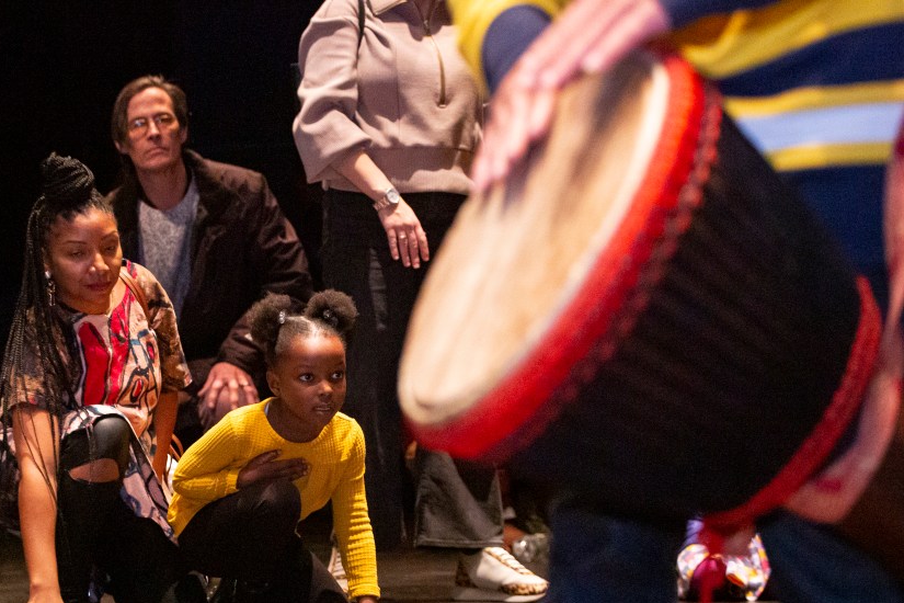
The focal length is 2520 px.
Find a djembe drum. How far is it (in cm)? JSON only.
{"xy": [640, 311], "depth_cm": 238.3}
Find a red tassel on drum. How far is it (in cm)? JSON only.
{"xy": [707, 587], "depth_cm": 263.9}
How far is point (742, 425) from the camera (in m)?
2.434
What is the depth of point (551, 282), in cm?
240.6
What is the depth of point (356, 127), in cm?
581.8
